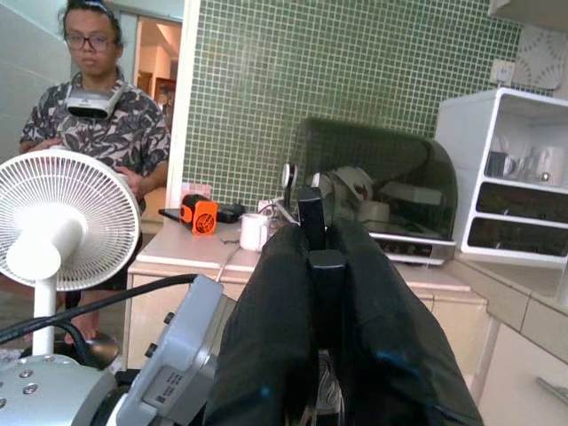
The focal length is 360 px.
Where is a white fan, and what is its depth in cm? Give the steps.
Position in the image: (69, 215)
Endpoints: (69, 151), (69, 289)
Size in pixels = 289 − 151 = 138 px
Real size ≈ 31.8 cm
Distance = focal length × real size ÷ size in pixels = 360 × 31.8 ÷ 138 = 83.0 cm
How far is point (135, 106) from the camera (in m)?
1.305
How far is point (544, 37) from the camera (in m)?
1.211
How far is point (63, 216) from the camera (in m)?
0.767
